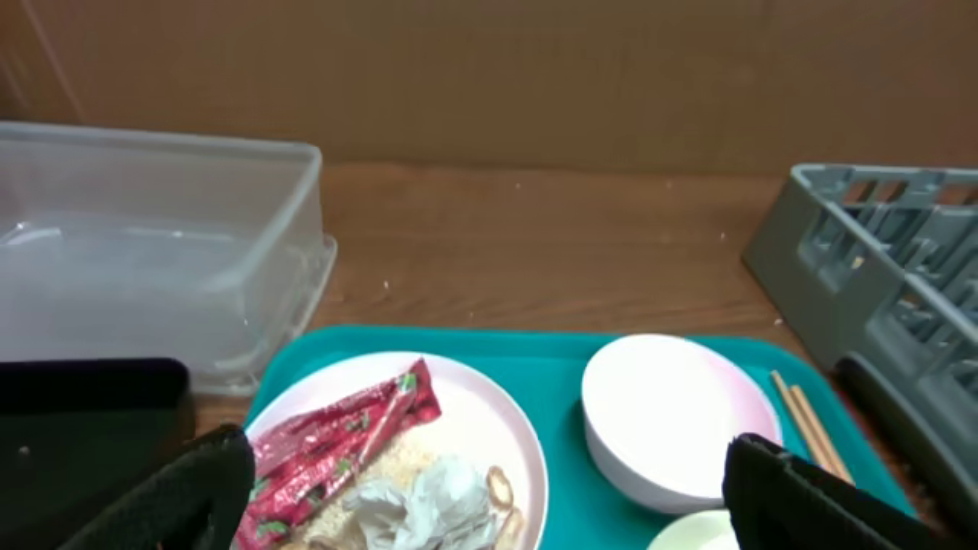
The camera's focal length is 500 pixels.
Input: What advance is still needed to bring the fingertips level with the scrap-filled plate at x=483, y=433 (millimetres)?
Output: Looks like 178 millimetres.
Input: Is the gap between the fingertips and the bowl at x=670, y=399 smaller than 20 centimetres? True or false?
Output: False
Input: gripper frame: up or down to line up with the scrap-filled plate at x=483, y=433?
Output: It's down in the gripper's frame.
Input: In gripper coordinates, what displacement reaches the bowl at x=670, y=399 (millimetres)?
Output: The TCP reaches the bowl at x=670, y=399 after a tool-frame translation of 127 millimetres to the right, 160 millimetres down and 206 millimetres forward.
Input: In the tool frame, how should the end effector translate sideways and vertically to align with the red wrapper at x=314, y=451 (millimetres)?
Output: Go 99 millimetres to the left and 138 millimetres down.
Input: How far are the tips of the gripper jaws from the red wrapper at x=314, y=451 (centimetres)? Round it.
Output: Approximately 22 centimetres.
